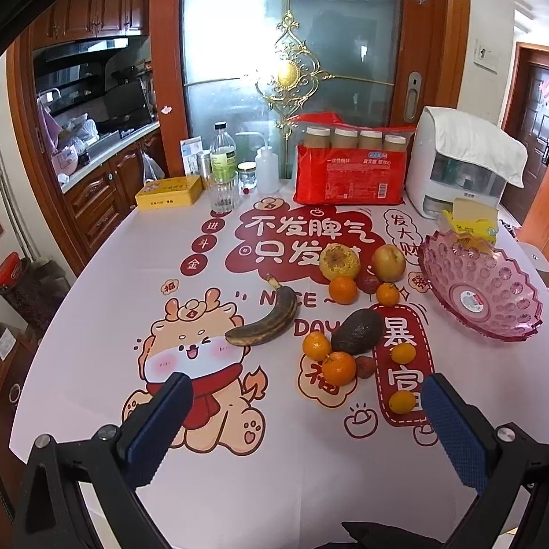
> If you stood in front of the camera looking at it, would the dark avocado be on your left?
yes
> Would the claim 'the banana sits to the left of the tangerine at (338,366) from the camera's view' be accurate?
yes
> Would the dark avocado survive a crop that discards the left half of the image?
yes
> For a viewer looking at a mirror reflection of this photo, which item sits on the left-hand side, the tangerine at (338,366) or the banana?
the tangerine
